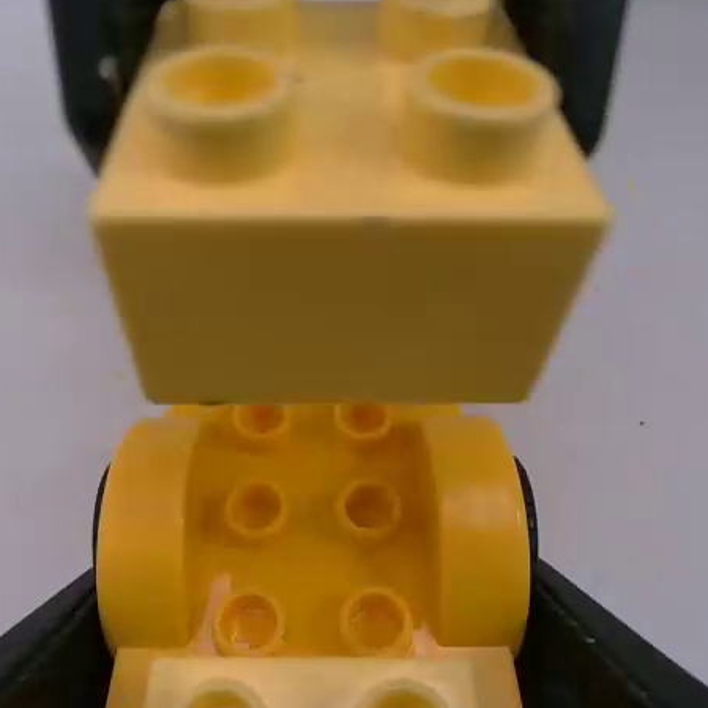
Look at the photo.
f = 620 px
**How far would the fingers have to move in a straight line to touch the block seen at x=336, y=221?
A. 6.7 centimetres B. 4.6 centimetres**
A.

